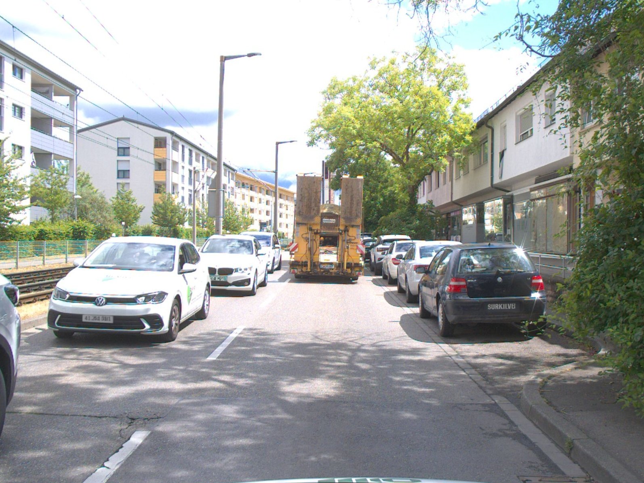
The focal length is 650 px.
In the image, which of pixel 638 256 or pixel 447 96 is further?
pixel 447 96

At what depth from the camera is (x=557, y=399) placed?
19.6 ft

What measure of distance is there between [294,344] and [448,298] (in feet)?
8.48

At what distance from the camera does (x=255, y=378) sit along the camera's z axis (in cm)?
719

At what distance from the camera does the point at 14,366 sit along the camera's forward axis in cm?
452

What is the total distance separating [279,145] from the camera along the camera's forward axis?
60086 millimetres

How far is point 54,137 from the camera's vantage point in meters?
53.1

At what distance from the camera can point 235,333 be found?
10355 mm

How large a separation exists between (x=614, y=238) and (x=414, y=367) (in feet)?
10.2

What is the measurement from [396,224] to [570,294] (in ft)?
92.0

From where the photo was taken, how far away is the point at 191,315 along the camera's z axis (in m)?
10.5

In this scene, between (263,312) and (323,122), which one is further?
(323,122)

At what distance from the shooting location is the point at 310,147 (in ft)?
102

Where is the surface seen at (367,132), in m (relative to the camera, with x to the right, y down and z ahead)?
(2.20, -5.01, 31.20)

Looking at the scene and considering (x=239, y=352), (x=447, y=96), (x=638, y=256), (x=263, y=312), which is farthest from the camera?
(x=447, y=96)

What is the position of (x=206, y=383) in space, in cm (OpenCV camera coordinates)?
(-122, 142, 688)

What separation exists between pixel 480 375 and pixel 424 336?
10.1 ft

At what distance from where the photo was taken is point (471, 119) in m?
30.1

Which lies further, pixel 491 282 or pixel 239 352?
pixel 491 282

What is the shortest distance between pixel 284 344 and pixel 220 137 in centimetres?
2285

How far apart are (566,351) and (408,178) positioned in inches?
1017

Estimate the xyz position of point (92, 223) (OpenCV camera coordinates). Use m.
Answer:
(-17.93, -1.31, 51.25)

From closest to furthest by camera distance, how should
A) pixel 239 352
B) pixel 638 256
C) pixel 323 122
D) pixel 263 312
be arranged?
pixel 638 256 < pixel 239 352 < pixel 263 312 < pixel 323 122
